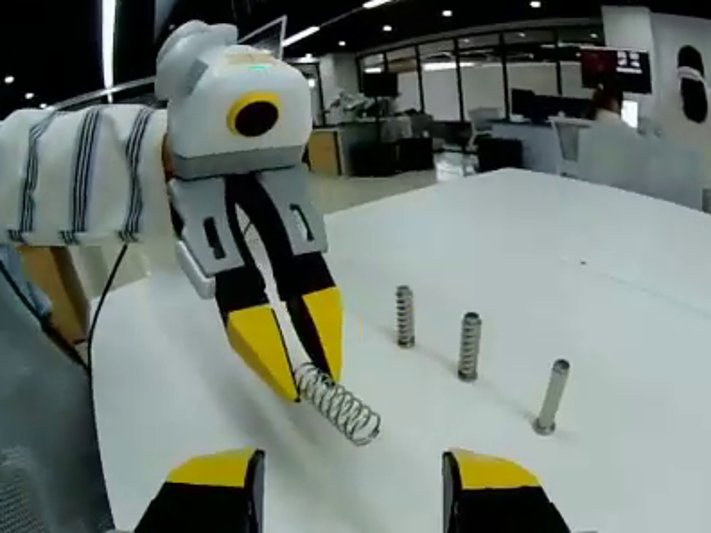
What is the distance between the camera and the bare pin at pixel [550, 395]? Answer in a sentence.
The bare pin at pixel [550, 395] has a depth from the camera of 0.21 metres.
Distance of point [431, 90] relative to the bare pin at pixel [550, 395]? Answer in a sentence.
The segment joining the bare pin at pixel [550, 395] and point [431, 90] has a length of 6.19 metres.
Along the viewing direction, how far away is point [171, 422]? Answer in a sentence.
The depth at point [171, 422] is 0.27 metres.
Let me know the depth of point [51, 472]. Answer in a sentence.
Judging by eye, point [51, 472] is 0.19 metres from the camera.
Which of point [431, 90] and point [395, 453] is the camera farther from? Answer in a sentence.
Looking at point [431, 90] and point [395, 453], the one further back is point [431, 90].
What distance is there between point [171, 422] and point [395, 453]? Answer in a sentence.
The vector from point [171, 422] to point [395, 453] has a length of 0.18 metres.
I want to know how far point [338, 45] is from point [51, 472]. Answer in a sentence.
The real-world distance between point [338, 45] and point [51, 472] is approximately 6.71 metres.
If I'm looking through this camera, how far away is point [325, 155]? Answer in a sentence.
From where the picture was taken, point [325, 155] is about 5.25 metres away.
